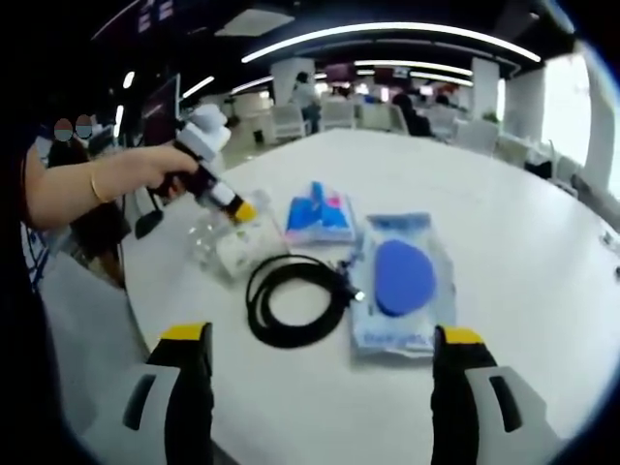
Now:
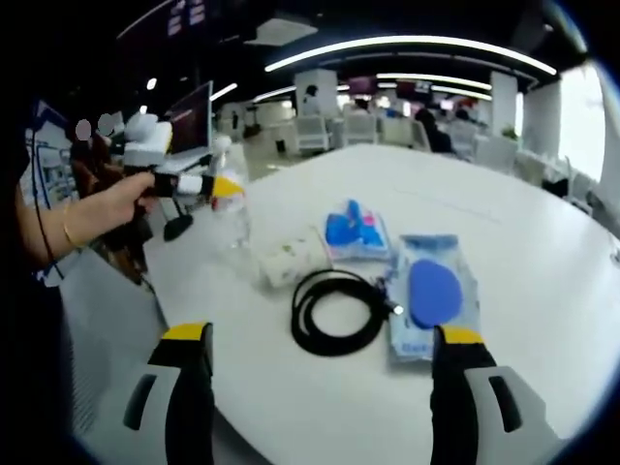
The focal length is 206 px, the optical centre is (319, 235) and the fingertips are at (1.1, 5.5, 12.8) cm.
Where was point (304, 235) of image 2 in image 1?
[259, 220]
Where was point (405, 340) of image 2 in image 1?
[368, 330]
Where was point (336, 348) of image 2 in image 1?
[294, 338]
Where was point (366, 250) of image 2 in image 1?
[329, 232]
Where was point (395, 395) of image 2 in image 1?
[359, 391]
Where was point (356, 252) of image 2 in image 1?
[319, 235]
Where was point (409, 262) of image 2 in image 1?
[375, 243]
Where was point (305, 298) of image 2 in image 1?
[262, 286]
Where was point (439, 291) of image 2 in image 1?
[408, 274]
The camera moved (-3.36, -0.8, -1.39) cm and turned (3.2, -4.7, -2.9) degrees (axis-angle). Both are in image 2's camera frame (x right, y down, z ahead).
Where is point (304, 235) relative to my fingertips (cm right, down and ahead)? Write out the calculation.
Match in image 1: (259, 220)
Lens distortion: too large to triangulate
Depth by eye ≈ 26.3 cm
Right of the camera = (x - centre x) · depth / focal length = (304 - 319) · 26.3 / 206 = -1.9 cm
Down from the camera = (y - centre y) · depth / focal length = (235 - 235) · 26.3 / 206 = 0.0 cm
From the fingertips = (right, down, depth) - fingertips = (-1.9, 0.0, 26.3) - (1.1, 5.5, 12.8) = (-3.0, -5.5, 13.5) cm
Between the fingers? no
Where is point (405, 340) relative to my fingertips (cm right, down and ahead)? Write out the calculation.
Match in image 1: (368, 330)
Lens distortion: too large to triangulate
Depth by eye ≈ 17.8 cm
Right of the camera ≈ 8.8 cm
Down from the camera ≈ 10.7 cm
From the fingertips = (right, down, depth) - fingertips = (8.8, 10.7, 17.8) - (1.1, 5.5, 12.8) = (7.7, 5.2, 5.0) cm
Between the fingers? no
